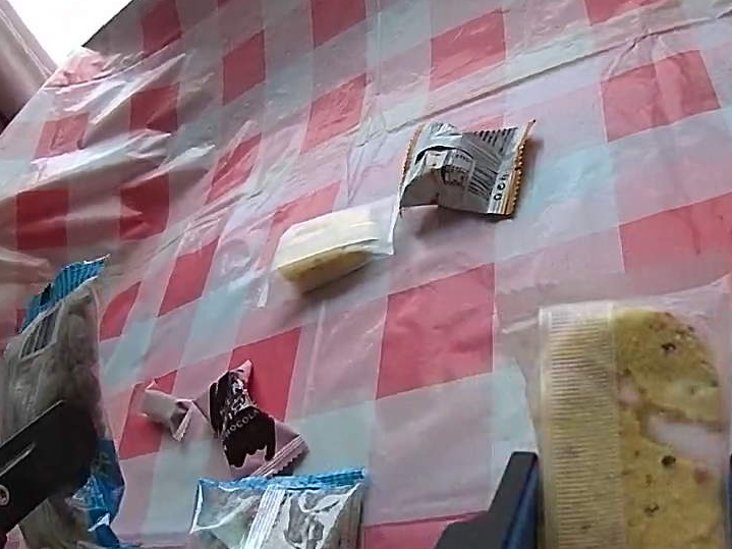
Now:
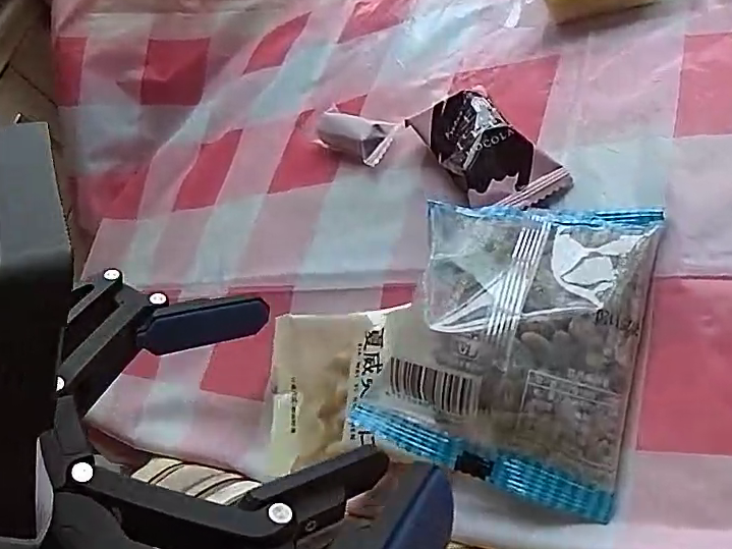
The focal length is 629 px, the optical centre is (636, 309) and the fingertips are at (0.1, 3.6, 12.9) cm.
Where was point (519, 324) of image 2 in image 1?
out of view
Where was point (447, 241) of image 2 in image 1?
[207, 514]
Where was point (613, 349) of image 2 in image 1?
out of view
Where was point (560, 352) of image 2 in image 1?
out of view
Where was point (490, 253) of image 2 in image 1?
[238, 520]
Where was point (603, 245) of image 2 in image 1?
[318, 506]
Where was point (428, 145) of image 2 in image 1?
[210, 422]
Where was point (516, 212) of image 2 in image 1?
[262, 482]
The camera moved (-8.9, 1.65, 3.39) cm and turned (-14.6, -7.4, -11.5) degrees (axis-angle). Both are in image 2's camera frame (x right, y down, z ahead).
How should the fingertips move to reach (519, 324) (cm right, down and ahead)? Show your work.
Same point in image 1: out of view, so can't triangulate
Depth by eye ≈ 17.3 cm
Right of the camera = (x − centre x) × depth ÷ focal length = (519 − 636) × 17.3 ÷ 629 = -3.2 cm
Down from the camera = (y − centre y) × depth ÷ focal length = (324 − 309) × 17.3 ÷ 629 = 0.4 cm
From the fingertips = (right, down, depth) − fingertips = (-3.2, 0.4, 17.3) − (0.1, 3.6, 12.9) = (-3.3, -3.2, 4.4) cm
Between the fingers? no
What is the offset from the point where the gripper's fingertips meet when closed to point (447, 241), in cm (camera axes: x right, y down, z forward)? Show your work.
Same point in image 1: (207, 514)
Lens distortion: too large to triangulate
Depth by eye ≈ 18.3 cm
Right of the camera ≈ -5.7 cm
Down from the camera ≈ -2.0 cm
From the fingertips = (right, down, depth) − fingertips = (-5.7, -2.0, 18.3) − (0.1, 3.6, 12.9) = (-5.8, -5.6, 5.4) cm
Between the fingers? no
